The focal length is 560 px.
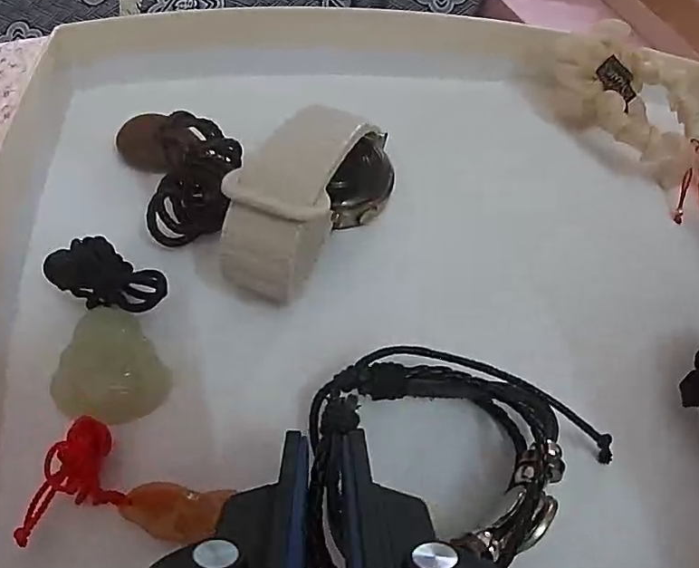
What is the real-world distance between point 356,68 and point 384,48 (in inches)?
0.60

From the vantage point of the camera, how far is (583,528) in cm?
13.4

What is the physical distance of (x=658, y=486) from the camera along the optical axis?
0.470ft

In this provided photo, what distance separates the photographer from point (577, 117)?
231mm

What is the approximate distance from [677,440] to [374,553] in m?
0.13

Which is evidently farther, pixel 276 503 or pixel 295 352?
pixel 295 352

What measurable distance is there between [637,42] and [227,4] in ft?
1.49

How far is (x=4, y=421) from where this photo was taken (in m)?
0.13

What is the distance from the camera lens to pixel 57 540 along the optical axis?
0.12m

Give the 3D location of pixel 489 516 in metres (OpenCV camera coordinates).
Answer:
(0.037, 0.060, 0.134)

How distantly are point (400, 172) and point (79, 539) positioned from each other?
159 mm

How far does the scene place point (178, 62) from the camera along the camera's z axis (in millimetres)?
214

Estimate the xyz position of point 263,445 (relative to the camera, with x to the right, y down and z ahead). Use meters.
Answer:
(-0.022, 0.041, 0.138)

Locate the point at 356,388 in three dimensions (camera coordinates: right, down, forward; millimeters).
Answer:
(2, 28, 148)

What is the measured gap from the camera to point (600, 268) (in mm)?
189

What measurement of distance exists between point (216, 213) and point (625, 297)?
14.3 cm

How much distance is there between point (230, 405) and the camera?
0.469 feet

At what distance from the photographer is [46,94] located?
0.594ft

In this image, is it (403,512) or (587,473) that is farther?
(587,473)

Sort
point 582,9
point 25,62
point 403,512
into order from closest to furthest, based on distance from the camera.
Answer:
1. point 403,512
2. point 25,62
3. point 582,9

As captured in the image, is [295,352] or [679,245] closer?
[295,352]

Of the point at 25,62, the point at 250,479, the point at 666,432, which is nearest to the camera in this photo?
the point at 250,479

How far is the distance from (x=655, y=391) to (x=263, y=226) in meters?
0.13
